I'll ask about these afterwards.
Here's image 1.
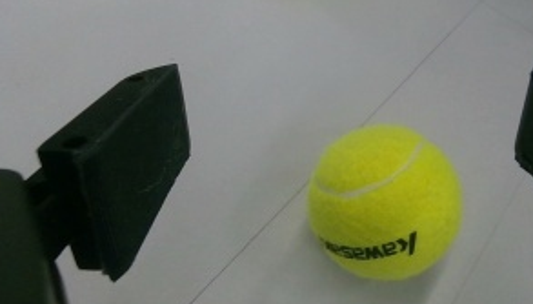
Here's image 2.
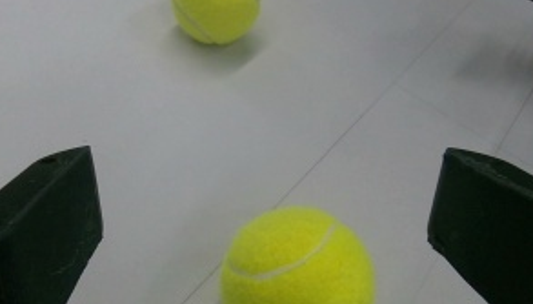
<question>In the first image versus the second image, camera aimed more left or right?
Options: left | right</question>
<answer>left</answer>
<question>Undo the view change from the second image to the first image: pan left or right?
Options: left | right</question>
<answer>right</answer>
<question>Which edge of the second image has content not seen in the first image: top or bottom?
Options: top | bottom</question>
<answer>top</answer>
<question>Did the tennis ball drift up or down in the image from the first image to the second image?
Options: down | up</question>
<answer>down</answer>
